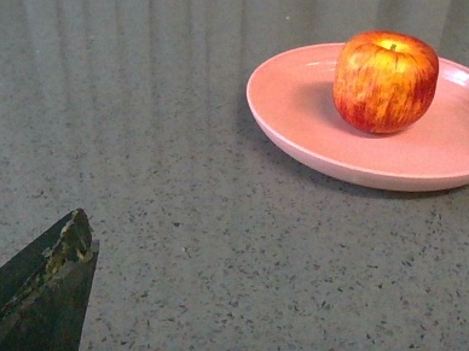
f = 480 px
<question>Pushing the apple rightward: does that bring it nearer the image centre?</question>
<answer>No</answer>
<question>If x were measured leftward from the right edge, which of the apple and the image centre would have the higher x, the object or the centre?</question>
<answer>The centre</answer>
